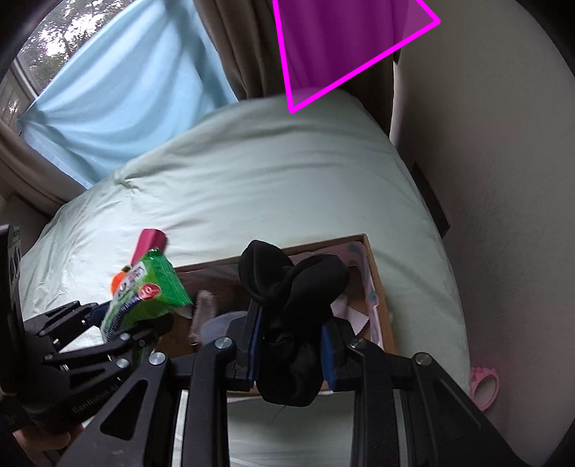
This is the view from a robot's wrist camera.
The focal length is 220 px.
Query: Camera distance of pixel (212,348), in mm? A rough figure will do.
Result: 73 millimeters
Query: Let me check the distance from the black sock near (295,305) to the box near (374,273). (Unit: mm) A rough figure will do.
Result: 153 millimeters
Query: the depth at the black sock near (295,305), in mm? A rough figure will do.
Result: 101 millimeters
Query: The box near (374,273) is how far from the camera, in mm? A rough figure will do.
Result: 226 millimeters
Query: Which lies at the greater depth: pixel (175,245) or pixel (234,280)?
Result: pixel (175,245)
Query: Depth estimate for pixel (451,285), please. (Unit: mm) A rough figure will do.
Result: 276 millimeters
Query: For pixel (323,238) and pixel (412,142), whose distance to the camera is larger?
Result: pixel (412,142)
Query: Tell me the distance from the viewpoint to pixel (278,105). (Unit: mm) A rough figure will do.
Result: 506 millimeters
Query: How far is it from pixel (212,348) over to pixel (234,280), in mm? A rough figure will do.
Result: 267 millimeters
